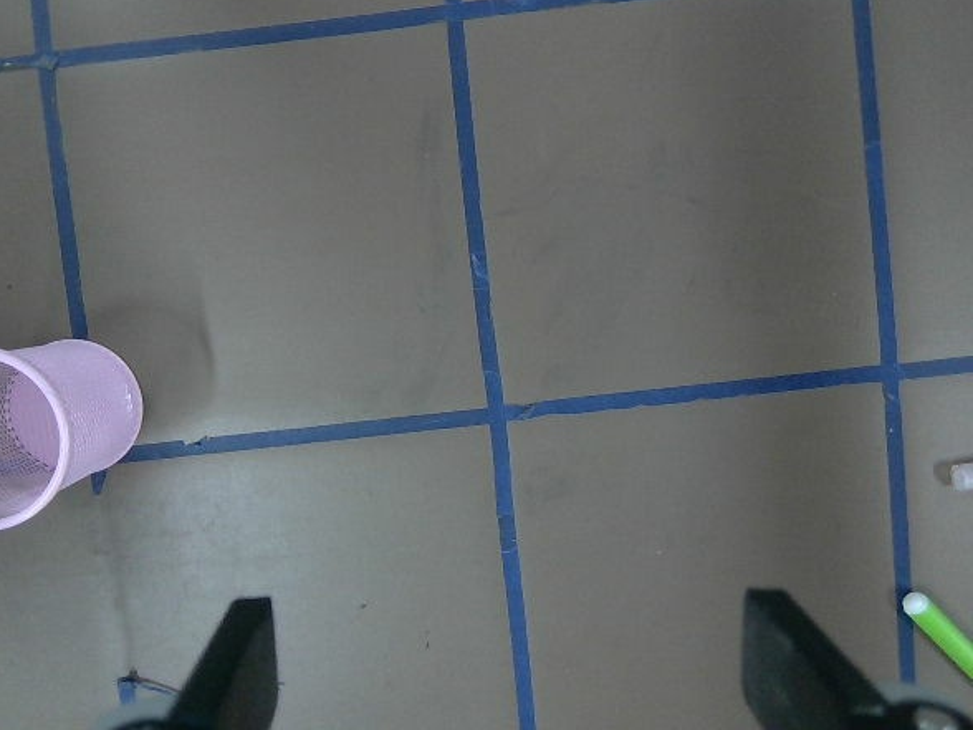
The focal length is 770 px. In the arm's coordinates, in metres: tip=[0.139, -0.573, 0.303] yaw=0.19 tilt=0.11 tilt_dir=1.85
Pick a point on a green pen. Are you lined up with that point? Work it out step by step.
Green pen: at (927, 614)
Going straight down, the gripper lands at: (474, 426)
Offset right in the picture ≈ 0.269 m
Offset up in the picture ≈ -0.117 m
Picture right, in the arm's axes = (cos(yaw), sin(yaw)) = (cos(0.19), sin(0.19)) = (0.982, 0.189)
Picture up, in the arm's axes = (-sin(yaw), cos(yaw)) = (-0.189, 0.982)
Move = offset right × picture right + offset up × picture up = 0.269 × (0.982, 0.189) + (-0.117) × (-0.189, 0.982) = (0.286, -0.064) m
New position = tip + move = (0.139, -0.573) + (0.286, -0.064) = (0.425, -0.637) m
Distance to move = √(0.286² + (-0.064)²) = 0.293 m
Lined up (within 0.02 m)? 0.293 ≥ 0.02, so no
